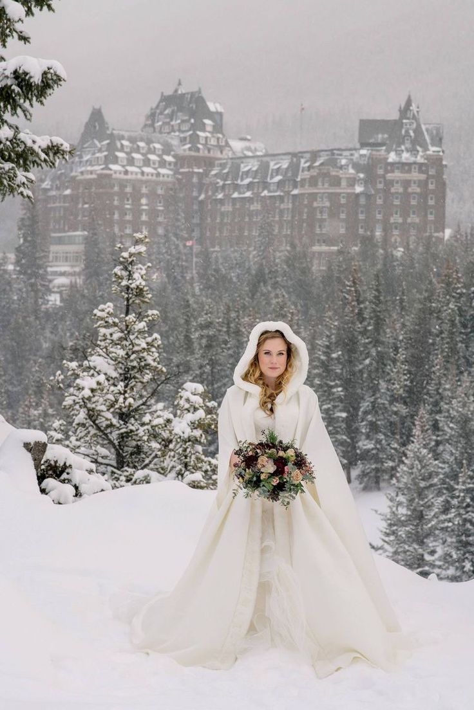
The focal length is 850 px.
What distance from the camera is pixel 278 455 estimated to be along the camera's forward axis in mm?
4578

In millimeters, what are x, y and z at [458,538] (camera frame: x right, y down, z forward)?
(9301, 7708, 35625)

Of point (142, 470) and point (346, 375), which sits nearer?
point (142, 470)

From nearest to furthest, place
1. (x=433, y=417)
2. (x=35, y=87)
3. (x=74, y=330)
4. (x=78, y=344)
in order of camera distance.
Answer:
(x=35, y=87) → (x=78, y=344) → (x=433, y=417) → (x=74, y=330)

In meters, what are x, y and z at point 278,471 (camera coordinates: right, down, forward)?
(0.22, 0.62, 4.57)

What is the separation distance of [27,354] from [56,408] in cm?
1806

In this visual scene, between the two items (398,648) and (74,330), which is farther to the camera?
(74,330)

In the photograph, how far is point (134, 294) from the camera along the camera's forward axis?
1656cm

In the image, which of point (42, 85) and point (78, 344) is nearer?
point (42, 85)

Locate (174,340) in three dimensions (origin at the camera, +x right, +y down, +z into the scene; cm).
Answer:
(-431, -99, 5831)

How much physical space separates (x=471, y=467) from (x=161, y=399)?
19771mm

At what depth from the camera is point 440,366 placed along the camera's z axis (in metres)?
53.2

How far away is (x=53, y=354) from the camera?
5969 cm

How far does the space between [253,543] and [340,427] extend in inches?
1853

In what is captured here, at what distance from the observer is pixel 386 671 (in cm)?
438

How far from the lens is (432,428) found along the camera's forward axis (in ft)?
172

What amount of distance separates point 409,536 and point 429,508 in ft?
8.04

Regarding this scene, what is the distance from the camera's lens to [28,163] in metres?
9.48

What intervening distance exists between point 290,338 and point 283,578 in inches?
53.1

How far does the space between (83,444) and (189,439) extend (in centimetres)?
248

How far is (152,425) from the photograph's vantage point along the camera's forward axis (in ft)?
53.0

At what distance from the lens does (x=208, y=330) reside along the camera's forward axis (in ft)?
171

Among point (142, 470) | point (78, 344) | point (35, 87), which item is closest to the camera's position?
point (35, 87)
